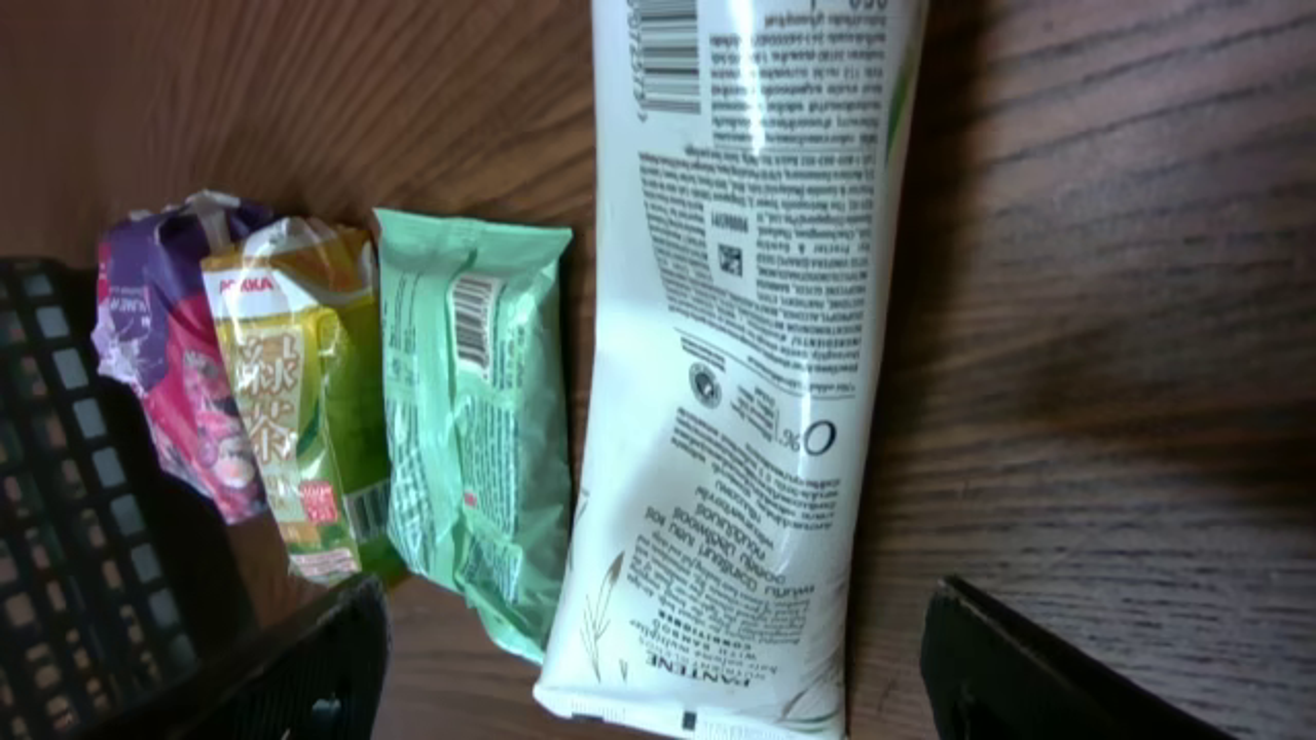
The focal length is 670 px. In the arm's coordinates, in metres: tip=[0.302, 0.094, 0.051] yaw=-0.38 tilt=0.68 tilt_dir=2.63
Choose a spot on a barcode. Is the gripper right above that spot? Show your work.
Barcode: at (665, 64)
Spot straight below the gripper: (752, 526)
Error right in the image ~ -0.011 m
Error up in the image ~ 0.072 m
Image right, in the arm's axes = (cos(yaw), sin(yaw)) = (cos(-0.38), sin(-0.38)) = (0.929, -0.371)
Image up, in the arm's axes = (-sin(yaw), cos(yaw)) = (0.371, 0.929)
Move = error right * image right + error up * image up = -0.011 * (0.929, -0.371) + 0.072 * (0.371, 0.929) = (0.016, 0.071) m
Target = tip + move = (0.302, 0.094) + (0.016, 0.071) = (0.318, 0.165) m
Length of the move = sqrt(0.016**2 + 0.071**2) = 0.073 m
Lined up (within 0.02 m)? 0.073 >= 0.02, so no
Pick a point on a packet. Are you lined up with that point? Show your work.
Packet: at (467, 270)
Spot straight below the gripper: (752, 526)
Error right in the image ~ -0.105 m
Error up in the image ~ 0.027 m
Image right, in the arm's axes = (cos(yaw), sin(yaw)) = (cos(-0.38), sin(-0.38)) = (0.929, -0.371)
Image up, in the arm's axes = (-sin(yaw), cos(yaw)) = (0.371, 0.929)
Move = error right * image right + error up * image up = -0.105 * (0.929, -0.371) + 0.027 * (0.371, 0.929) = (-0.088, 0.064) m
Target = tip + move = (0.302, 0.094) + (-0.088, 0.064) = (0.214, 0.158) m
Length of the move = sqrt((-0.088)**2 + 0.064**2) = 0.109 m
Lined up (within 0.02 m)? 0.109 >= 0.02, so no
